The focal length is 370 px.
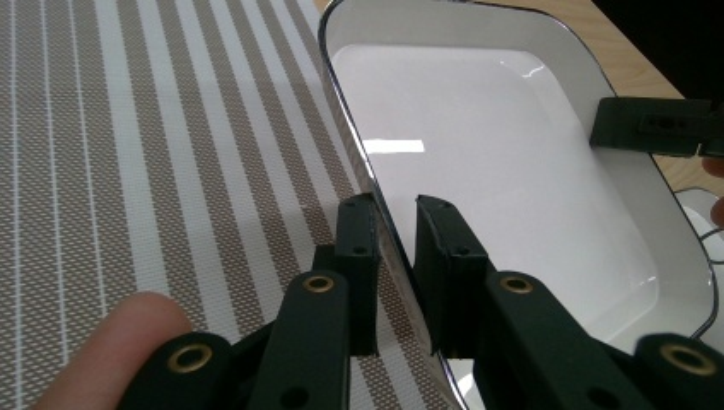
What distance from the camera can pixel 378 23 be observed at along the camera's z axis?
164 mm

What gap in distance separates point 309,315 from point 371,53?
0.137m

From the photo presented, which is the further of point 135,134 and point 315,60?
point 315,60

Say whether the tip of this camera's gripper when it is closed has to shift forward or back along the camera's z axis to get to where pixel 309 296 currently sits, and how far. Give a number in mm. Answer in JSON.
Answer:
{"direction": "back", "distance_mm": 47}

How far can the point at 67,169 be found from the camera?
0.165m

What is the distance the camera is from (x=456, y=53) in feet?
0.616

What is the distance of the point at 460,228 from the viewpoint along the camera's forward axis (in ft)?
0.272

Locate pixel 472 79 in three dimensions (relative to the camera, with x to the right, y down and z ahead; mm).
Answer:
(55, -63, 184)

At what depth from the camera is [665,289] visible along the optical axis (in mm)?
170

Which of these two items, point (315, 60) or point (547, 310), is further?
point (315, 60)

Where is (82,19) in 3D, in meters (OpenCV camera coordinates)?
(-0.160, -0.106, 0.210)

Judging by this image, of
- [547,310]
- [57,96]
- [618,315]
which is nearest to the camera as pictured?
[547,310]

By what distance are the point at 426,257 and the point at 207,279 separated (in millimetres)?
115

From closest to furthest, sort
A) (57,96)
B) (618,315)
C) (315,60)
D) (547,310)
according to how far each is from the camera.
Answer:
(547,310)
(618,315)
(57,96)
(315,60)

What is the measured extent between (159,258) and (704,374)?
0.174m

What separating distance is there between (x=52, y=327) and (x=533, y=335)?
0.163 m

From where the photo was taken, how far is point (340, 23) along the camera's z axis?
146 mm

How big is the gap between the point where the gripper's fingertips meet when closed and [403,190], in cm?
2.6

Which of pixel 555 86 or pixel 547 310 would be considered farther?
pixel 555 86

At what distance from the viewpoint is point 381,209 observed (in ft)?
0.313

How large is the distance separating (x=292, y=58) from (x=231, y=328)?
18.3 centimetres

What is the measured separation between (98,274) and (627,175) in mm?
243

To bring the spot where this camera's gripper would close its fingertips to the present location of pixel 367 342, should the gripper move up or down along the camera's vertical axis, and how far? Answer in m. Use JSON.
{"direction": "down", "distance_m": 0.022}

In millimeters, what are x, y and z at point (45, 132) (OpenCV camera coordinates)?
(-147, -34, 170)

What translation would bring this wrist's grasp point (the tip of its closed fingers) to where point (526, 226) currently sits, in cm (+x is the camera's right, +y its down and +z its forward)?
(6.1, 0.2, 4.6)

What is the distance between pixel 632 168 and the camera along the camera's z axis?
17.9 centimetres

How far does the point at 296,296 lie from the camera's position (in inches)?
2.62
